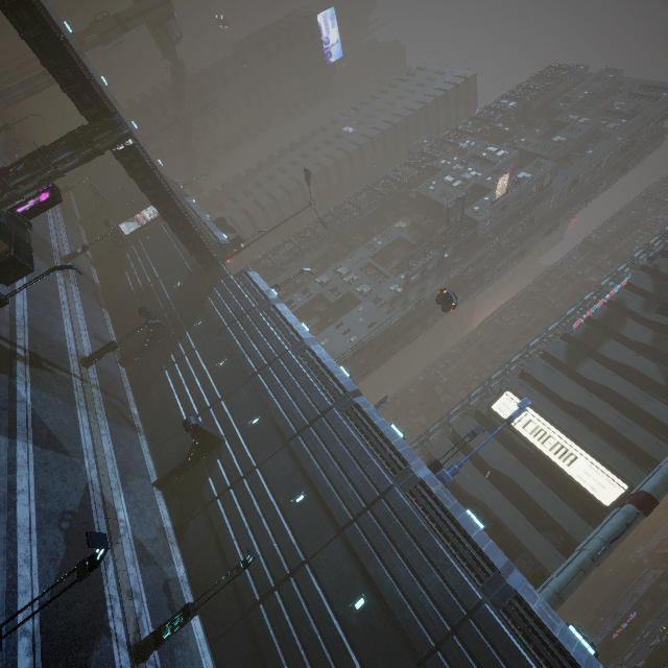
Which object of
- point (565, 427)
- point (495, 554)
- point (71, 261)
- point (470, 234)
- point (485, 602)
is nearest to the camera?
point (485, 602)

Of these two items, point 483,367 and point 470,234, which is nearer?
point 470,234

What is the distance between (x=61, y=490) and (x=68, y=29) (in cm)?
5628

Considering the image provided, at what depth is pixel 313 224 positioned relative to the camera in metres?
52.8

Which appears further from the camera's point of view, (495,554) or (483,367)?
(483,367)

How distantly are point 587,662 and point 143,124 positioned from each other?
9456 centimetres

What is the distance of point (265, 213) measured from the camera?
218ft

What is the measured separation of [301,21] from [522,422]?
9466 centimetres

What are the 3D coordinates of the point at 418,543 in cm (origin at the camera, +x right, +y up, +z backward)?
(416, -1036, -1653)

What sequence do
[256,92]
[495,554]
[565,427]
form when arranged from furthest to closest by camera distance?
[256,92]
[565,427]
[495,554]

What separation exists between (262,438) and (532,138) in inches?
2494

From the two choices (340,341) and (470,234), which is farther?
(470,234)

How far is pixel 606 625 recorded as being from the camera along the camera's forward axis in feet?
122

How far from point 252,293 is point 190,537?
19.2m

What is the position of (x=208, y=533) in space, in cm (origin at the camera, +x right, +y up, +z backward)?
(-730, -1160, -1939)

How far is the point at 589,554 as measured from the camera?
1675cm

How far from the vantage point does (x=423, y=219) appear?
5116 cm

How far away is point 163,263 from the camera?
36344 mm

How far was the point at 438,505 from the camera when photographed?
17.6 meters

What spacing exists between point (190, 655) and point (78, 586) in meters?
6.39

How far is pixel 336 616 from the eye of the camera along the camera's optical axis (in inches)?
631

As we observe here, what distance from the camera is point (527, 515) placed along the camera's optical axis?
26.5 metres

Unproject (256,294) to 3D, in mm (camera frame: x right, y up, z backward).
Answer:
(-7028, 3538, -30188)
